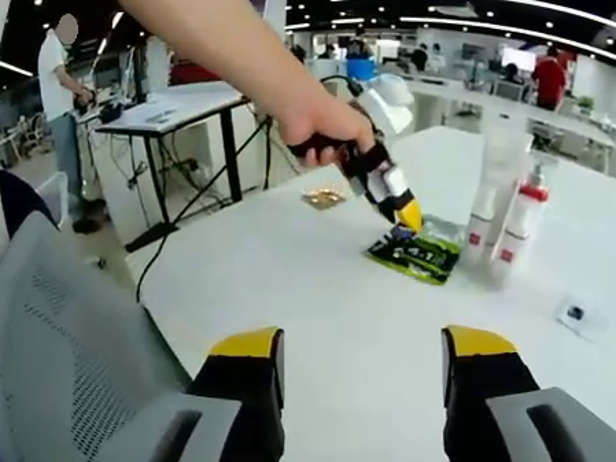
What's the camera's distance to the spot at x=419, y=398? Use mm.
approx. 211 millimeters

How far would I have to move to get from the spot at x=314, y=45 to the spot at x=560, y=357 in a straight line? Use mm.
approx. 5799 millimeters

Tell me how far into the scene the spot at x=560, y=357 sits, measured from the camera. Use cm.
approx. 20 centimeters

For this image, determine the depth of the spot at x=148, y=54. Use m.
approx. 3.93 meters

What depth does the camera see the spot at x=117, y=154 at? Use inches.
approx. 55 inches

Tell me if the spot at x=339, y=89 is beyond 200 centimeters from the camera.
yes

